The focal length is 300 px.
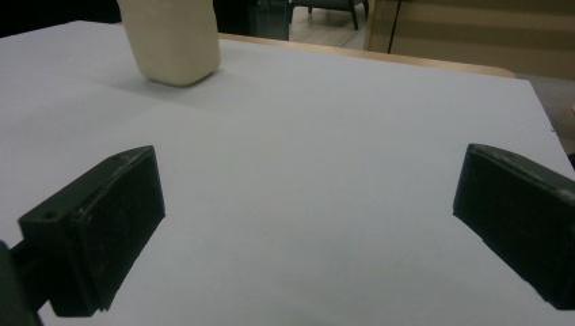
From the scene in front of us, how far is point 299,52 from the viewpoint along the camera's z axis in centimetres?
44.3

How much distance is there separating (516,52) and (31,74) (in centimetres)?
163.9

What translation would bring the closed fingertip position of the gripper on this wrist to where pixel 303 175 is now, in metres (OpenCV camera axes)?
(0.003, 0.003, 0.105)

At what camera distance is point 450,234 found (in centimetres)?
17.2

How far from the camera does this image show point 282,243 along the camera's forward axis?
0.559 ft

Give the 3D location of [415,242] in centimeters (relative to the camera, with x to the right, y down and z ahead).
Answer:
(7.4, 4.6, 16.9)

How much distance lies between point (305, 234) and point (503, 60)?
1569 mm

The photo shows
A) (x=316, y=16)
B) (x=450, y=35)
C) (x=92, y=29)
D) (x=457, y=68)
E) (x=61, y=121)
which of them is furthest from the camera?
(x=316, y=16)

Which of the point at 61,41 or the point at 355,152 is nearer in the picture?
the point at 355,152

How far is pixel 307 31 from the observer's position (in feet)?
10.362

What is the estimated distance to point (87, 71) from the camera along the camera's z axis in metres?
0.397

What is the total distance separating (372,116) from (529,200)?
0.736ft

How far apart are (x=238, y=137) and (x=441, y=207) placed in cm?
16.6

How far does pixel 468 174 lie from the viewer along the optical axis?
0.085m

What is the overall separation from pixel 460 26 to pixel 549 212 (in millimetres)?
1585

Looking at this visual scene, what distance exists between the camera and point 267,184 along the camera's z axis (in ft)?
0.691

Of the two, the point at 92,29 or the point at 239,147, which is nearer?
the point at 239,147

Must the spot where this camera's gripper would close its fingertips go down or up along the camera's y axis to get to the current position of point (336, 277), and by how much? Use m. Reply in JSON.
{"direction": "down", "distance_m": 0.053}

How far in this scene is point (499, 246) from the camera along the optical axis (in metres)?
0.076

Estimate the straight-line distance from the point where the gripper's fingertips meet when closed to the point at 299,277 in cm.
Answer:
6.8

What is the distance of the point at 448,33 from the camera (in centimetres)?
135.8

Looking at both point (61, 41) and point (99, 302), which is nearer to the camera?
point (99, 302)

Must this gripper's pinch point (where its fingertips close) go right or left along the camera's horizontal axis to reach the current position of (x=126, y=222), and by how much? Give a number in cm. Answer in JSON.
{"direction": "left", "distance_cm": 4.8}

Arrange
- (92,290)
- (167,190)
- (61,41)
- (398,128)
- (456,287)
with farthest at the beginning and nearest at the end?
(61,41) → (398,128) → (167,190) → (456,287) → (92,290)

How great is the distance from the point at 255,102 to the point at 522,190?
0.269 metres

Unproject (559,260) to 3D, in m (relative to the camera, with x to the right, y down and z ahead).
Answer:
(0.058, 0.021, 0.063)

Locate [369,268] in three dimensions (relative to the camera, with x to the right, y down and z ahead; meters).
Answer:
(0.044, 0.056, 0.157)
